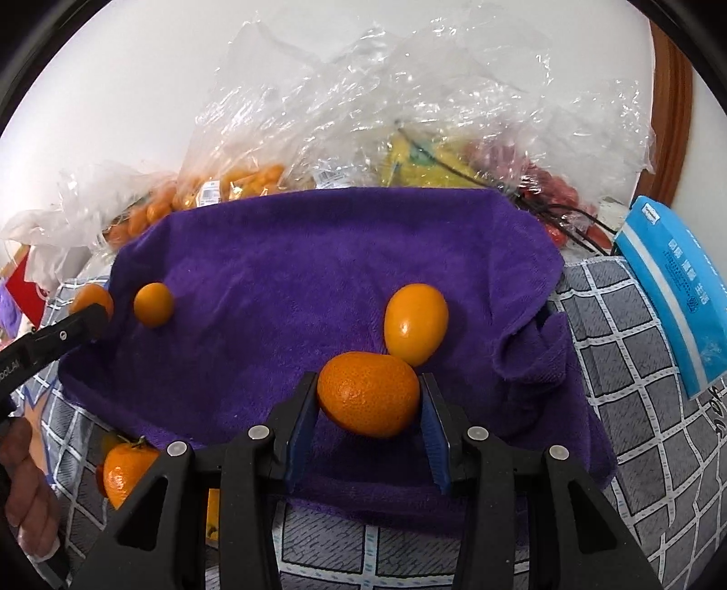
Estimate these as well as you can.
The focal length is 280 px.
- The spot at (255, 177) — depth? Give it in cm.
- 26.6 cm
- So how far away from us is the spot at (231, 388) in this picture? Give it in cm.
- 14.0 cm
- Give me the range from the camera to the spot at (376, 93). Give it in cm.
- 20.7 cm
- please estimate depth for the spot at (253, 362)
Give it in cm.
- 15.0 cm
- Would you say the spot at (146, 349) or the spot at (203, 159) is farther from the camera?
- the spot at (203, 159)
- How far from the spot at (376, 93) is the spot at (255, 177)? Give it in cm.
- 15.6 cm
